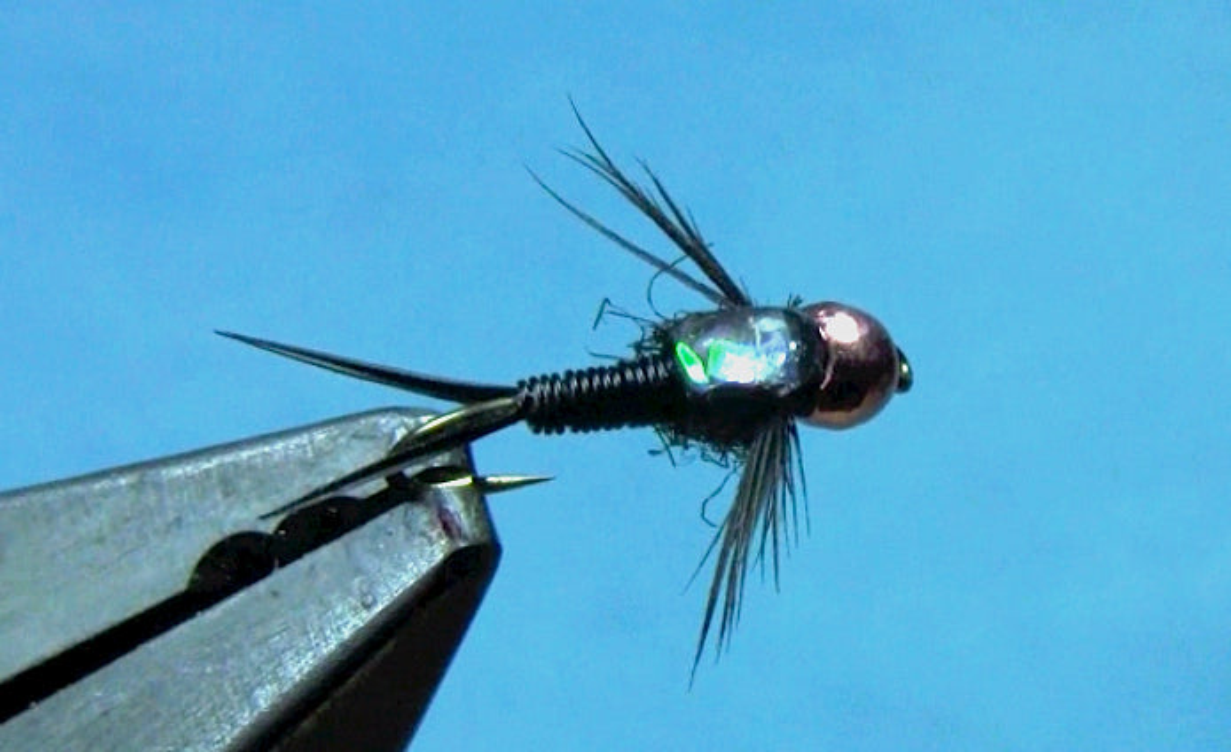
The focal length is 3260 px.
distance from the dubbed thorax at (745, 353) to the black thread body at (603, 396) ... 3mm
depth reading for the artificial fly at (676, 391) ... 73mm
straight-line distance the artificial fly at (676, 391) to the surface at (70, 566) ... 15mm
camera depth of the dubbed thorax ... 73mm
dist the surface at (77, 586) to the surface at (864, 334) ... 20mm
